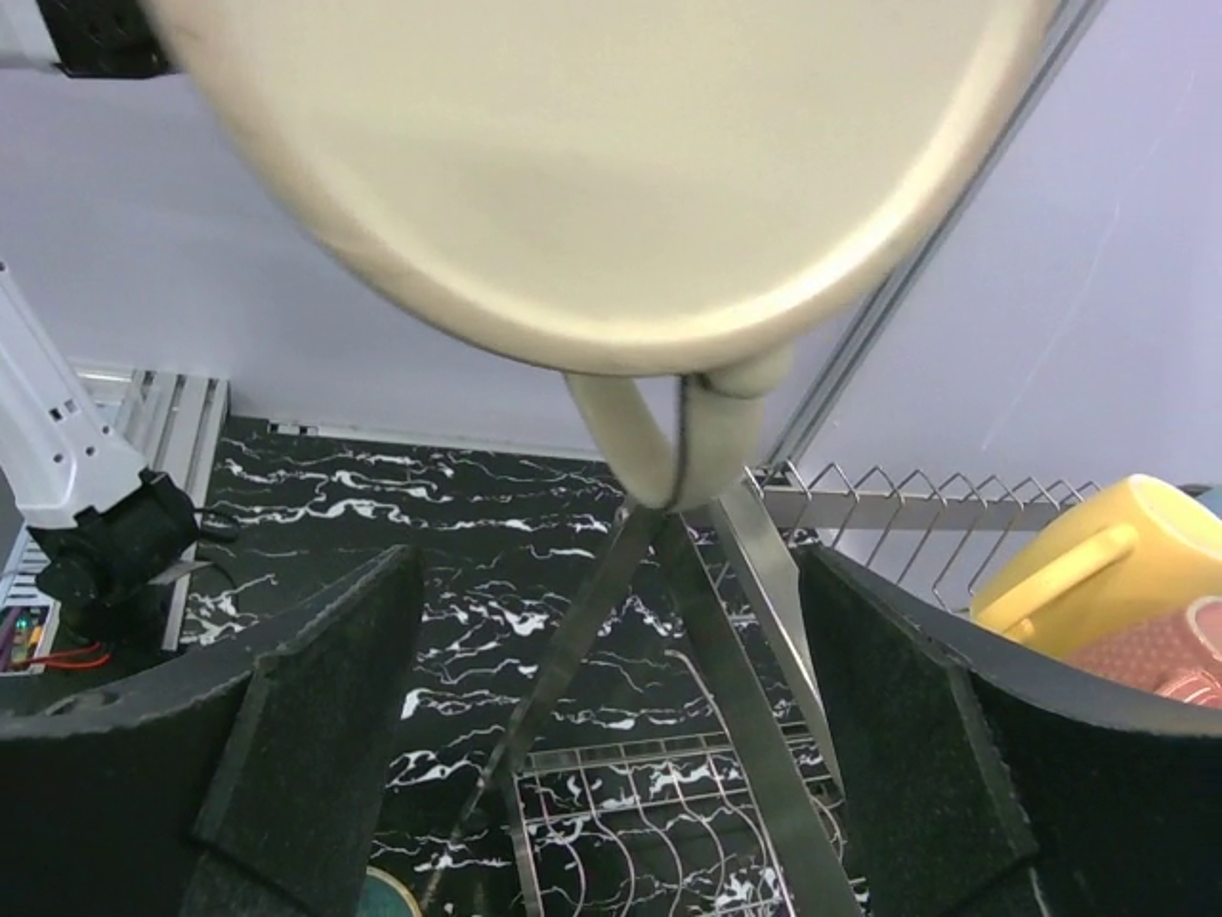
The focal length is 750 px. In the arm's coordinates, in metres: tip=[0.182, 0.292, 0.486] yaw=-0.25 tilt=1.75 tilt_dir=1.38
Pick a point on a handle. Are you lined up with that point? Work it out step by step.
Handle: pixel (1110, 545)
Going straight down, the gripper lands at: (609, 564)
Error right in the image ~ 0.248 m
Error up in the image ~ 0.126 m
Image right, in the arm's axes = (cos(yaw), sin(yaw)) = (cos(-0.25), sin(-0.25)) = (0.969, -0.247)
Image up, in the arm's axes = (-sin(yaw), cos(yaw)) = (0.247, 0.969)
Move = error right * image right + error up * image up = 0.248 * (0.969, -0.247) + 0.126 * (0.247, 0.969) = (0.271, 0.061) m
New position = tip + move = (0.182, 0.292) + (0.271, 0.061) = (0.453, 0.353) m
Length of the move = sqrt(0.271**2 + 0.061**2) = 0.278 m
Lined up (within 0.02 m)? 0.278 >= 0.02, so no
